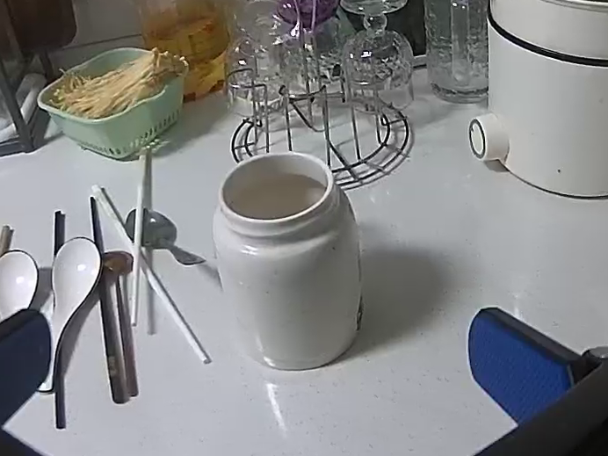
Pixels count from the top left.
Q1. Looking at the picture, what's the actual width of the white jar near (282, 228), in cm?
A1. 8.1 cm

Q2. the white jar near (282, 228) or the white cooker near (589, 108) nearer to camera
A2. the white jar

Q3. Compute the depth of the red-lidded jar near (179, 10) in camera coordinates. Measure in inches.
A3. 26.8 in

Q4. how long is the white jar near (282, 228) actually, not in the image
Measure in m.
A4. 0.137 m

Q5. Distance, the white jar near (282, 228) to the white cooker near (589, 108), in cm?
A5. 26.1 cm

